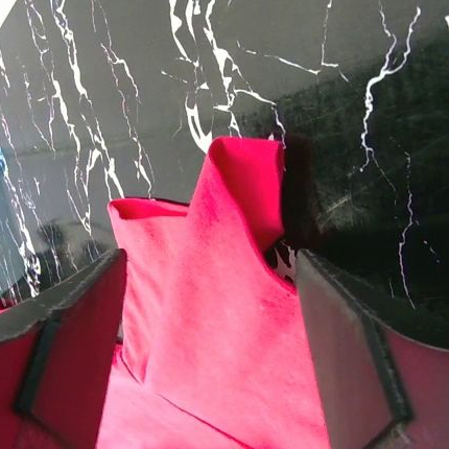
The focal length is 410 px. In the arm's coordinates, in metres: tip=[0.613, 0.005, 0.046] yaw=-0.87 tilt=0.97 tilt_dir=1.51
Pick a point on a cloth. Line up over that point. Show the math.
Cloth: pixel (212, 371)
Going straight down, the gripper lands at: (235, 246)
Error right in the image ≈ -0.027 m
Error up in the image ≈ -0.079 m
Image right, in the arm's axes = (cos(yaw), sin(yaw)) = (cos(-0.87), sin(-0.87)) = (0.645, -0.764)
Image up, in the arm's axes = (-sin(yaw), cos(yaw)) = (0.764, 0.645)
Move = error right × image right + error up × image up = -0.027 × (0.645, -0.764) + (-0.079) × (0.764, 0.645) = (-0.078, -0.030) m
Target = tip + move = (0.613, 0.005) + (-0.078, -0.030) = (0.535, -0.025) m
Length of the move = √((-0.078)² + (-0.030)²) = 0.084 m
Lined up before moving (within 0.02 m)? 0.084 ≥ 0.02, so no
